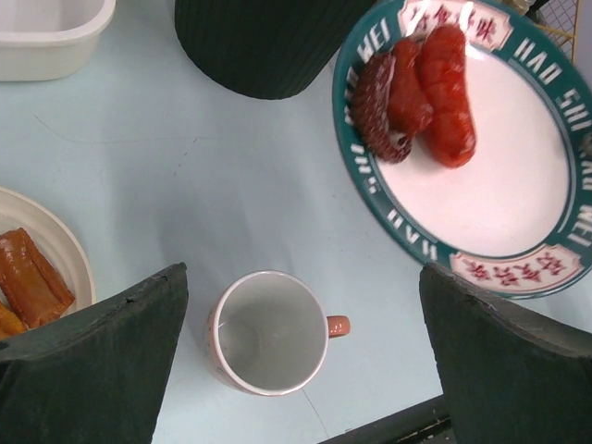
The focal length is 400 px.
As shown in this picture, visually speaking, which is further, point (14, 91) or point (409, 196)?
point (14, 91)

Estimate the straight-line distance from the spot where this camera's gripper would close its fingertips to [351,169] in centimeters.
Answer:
6.8

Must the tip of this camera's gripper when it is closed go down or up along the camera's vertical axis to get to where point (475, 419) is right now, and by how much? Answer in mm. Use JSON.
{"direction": "down", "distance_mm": 31}

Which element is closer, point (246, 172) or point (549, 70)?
point (549, 70)

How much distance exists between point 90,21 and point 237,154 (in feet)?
0.56

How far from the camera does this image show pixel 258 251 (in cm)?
39.1

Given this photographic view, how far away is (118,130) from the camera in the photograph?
14.94 inches

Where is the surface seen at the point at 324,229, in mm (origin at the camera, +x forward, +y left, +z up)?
(431, -31, -8)

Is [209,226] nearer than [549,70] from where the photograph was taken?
No

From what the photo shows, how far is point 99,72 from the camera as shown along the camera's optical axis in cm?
39.5

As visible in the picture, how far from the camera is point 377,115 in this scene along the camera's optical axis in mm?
197

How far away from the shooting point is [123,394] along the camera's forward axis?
0.10m

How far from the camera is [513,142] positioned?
0.808 ft

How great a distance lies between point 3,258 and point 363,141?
26.3 centimetres

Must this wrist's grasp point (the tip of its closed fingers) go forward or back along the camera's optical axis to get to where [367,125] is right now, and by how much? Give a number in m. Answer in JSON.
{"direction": "forward", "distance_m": 0.048}

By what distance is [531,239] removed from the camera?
0.743 ft

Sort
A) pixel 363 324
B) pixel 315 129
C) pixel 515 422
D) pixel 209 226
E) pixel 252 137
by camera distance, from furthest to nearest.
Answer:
pixel 315 129
pixel 252 137
pixel 363 324
pixel 209 226
pixel 515 422

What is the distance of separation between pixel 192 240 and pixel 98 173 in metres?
0.10

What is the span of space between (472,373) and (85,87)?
0.41 meters

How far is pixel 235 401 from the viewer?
1.089 feet

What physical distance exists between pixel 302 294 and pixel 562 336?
20.8 centimetres

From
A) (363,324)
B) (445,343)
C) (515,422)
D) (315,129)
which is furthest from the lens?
(315,129)

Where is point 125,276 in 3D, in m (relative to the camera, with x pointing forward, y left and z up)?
(0.334, 0.142, -0.045)

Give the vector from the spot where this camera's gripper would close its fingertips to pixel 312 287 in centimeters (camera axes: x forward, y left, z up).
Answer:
(25.1, -1.4, -4.6)

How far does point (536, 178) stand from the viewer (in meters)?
0.24

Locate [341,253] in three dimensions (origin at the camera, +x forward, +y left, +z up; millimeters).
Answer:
(429, -50, -34)

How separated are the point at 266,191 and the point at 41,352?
13.93 inches
